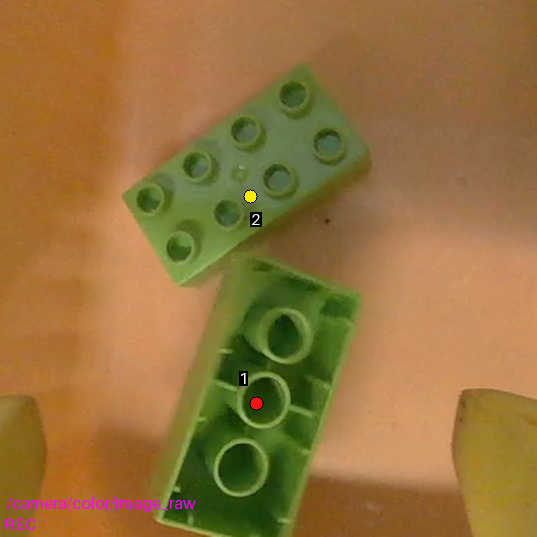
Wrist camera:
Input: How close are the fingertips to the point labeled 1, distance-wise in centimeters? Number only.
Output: 5.5
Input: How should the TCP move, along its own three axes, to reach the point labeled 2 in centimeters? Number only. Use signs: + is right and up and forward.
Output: [0.2, 0.0, 7.9]
